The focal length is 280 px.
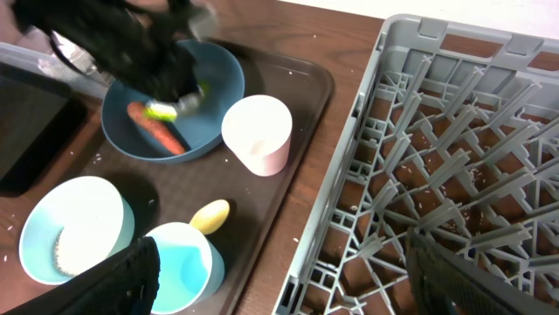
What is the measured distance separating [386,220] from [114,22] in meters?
0.339

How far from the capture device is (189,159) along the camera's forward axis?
1.205ft

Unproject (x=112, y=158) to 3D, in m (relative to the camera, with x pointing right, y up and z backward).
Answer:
(-0.236, -0.004, -0.405)

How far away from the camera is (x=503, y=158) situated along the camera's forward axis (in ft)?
1.099

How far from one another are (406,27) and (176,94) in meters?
0.284

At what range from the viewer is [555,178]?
31.2 cm

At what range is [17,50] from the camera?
39.6cm

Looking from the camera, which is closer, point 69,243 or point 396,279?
point 396,279

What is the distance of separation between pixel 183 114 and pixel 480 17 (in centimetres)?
45.8

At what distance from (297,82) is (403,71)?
150 millimetres

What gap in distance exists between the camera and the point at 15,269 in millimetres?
350

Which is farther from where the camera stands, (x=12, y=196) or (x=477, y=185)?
(x=12, y=196)

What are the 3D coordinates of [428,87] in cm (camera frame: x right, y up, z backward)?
(21.0, 9.5, -39.0)

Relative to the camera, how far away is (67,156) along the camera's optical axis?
16.36 inches

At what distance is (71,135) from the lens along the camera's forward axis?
17.02 inches

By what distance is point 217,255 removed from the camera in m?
0.293

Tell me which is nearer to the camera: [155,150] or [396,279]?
[396,279]

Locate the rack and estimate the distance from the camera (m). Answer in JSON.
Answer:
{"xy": [454, 131], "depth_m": 0.319}
